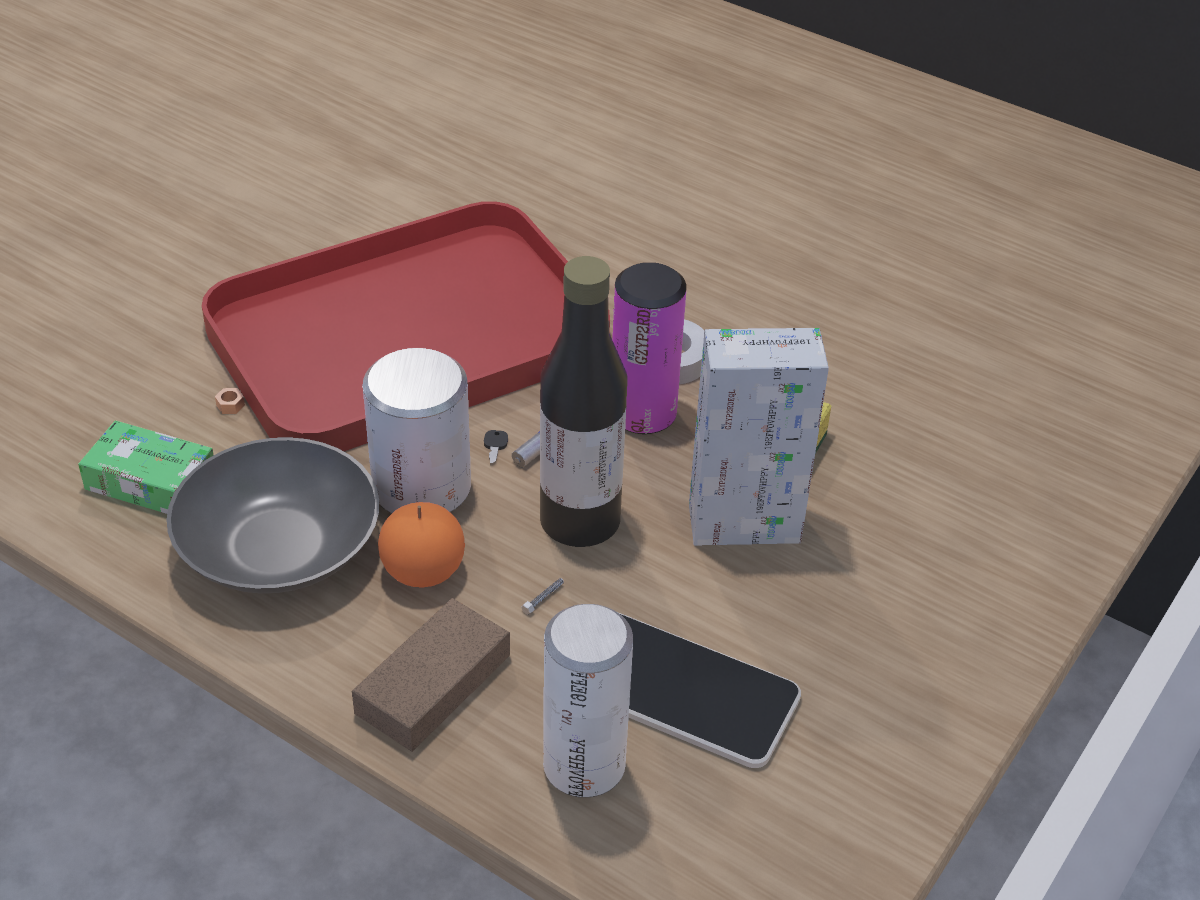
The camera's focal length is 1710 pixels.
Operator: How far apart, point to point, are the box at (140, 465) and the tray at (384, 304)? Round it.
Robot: Roughly 1ft.
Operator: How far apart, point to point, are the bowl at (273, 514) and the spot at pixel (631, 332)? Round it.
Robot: Roughly 1ft.
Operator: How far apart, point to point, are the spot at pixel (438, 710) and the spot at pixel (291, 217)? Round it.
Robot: Roughly 2ft.
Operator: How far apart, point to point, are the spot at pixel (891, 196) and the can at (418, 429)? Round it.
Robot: Roughly 2ft.
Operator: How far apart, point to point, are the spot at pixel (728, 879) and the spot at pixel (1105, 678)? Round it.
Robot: Roughly 3ft.
